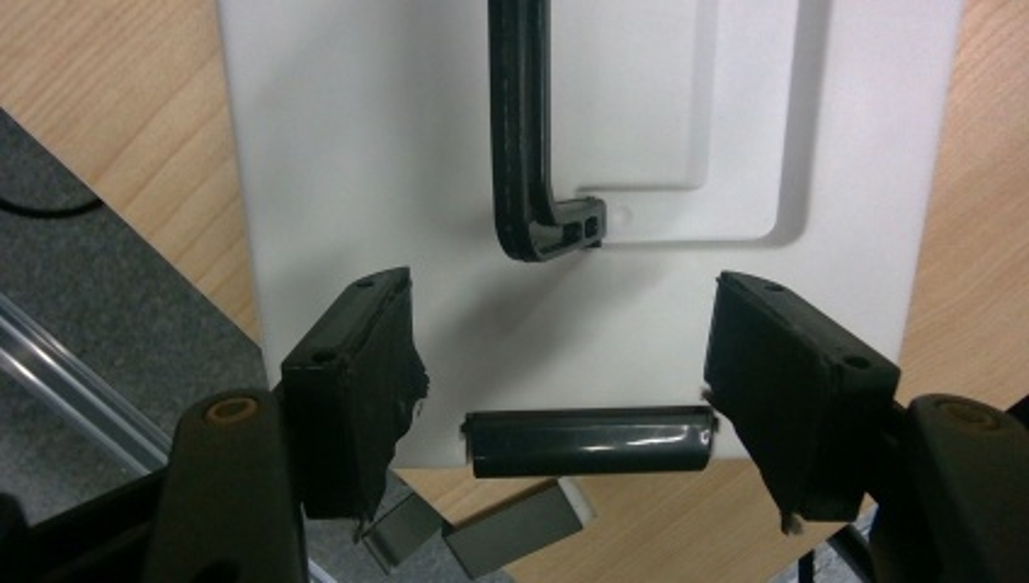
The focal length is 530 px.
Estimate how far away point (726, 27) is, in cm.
13.3
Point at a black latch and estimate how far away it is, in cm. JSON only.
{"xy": [588, 440], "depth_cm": 14.8}
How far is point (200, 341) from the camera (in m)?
0.828
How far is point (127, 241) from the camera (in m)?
0.789
